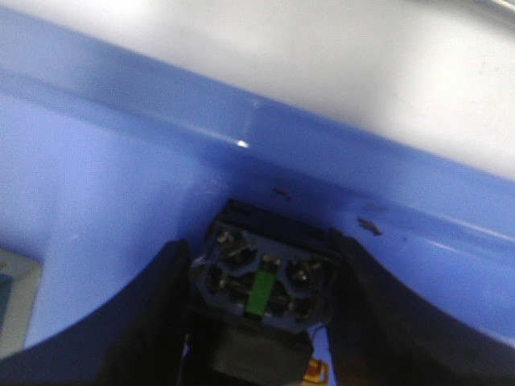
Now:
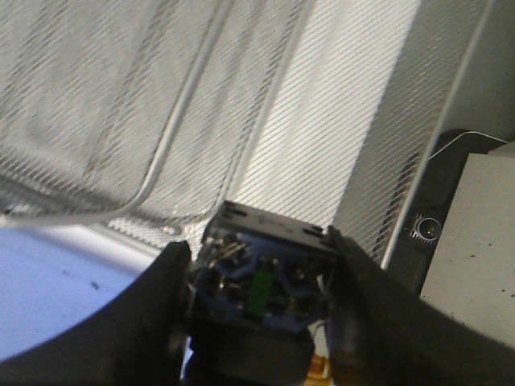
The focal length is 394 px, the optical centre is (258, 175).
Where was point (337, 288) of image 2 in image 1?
on the gripper
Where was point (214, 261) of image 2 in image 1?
moved
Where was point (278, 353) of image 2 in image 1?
moved
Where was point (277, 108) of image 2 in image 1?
out of view
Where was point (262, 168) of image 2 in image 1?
out of view
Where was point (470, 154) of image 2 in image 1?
out of view
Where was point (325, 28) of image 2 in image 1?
out of view
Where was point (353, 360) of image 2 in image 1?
on the gripper
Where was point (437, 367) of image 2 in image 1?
on the gripper
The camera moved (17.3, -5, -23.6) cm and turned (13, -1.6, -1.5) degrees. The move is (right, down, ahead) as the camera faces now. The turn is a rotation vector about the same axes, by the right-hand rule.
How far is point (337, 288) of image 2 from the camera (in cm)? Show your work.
In image 1: it moves with the camera, so can't triangulate
Depth by eye ≈ 10.4 cm
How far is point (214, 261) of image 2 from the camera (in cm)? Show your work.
In image 1: it moved, so can't triangulate
Depth by eye ≈ 10.3 cm
